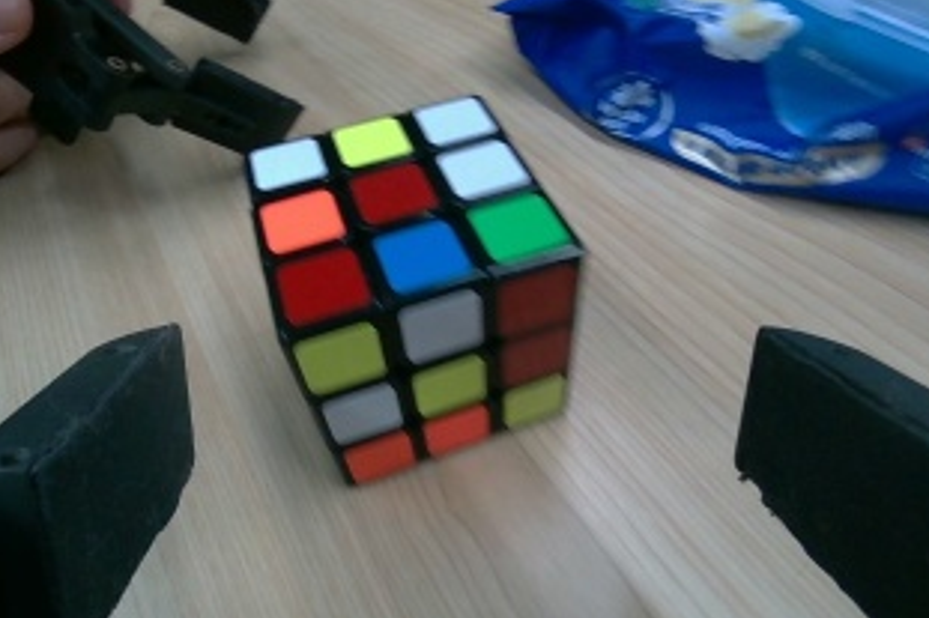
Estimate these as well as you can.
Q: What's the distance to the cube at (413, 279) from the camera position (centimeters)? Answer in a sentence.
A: The z-distance from the camera to the cube at (413, 279) is 11.7 cm.
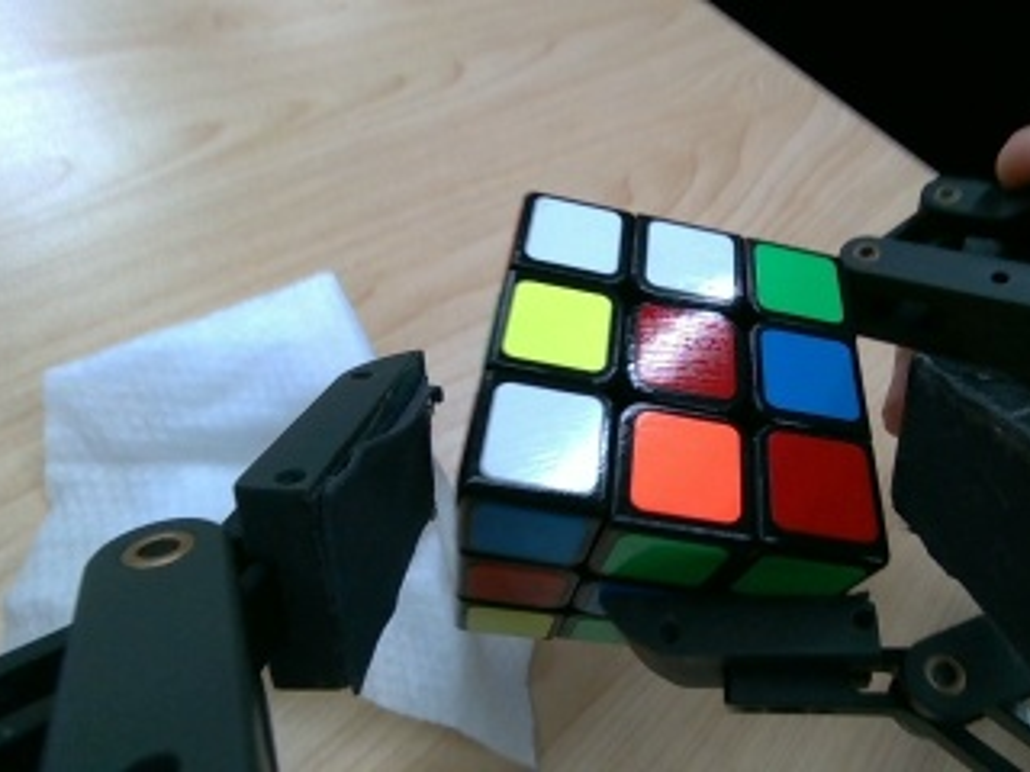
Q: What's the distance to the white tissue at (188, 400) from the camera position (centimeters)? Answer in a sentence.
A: The z-distance from the camera to the white tissue at (188, 400) is 16.8 cm.
